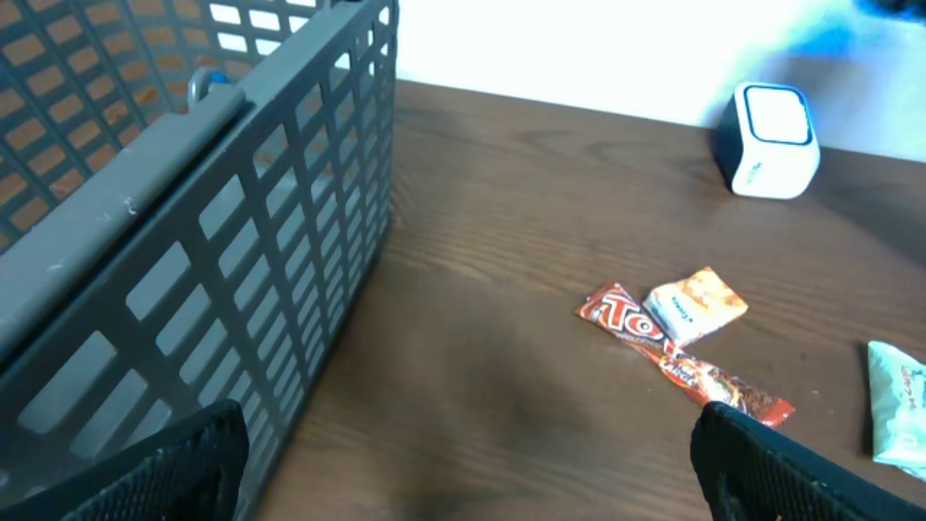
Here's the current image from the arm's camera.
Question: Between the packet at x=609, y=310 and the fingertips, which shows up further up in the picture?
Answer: The packet at x=609, y=310.

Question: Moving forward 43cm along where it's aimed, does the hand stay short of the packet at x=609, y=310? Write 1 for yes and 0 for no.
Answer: 0

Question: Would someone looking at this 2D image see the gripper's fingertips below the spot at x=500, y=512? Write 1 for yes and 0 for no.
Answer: 0.

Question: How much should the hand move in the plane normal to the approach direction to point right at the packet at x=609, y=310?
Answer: Right by 12.6cm and down by 14.8cm.

